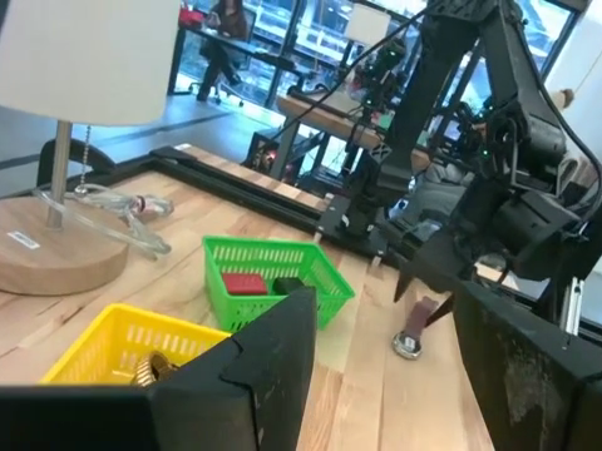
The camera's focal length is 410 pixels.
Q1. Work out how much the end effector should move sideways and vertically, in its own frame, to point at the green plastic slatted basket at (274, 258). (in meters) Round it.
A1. 0.11 m to the left / 0.15 m down

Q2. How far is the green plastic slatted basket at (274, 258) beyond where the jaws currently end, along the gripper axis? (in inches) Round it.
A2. ~15 in

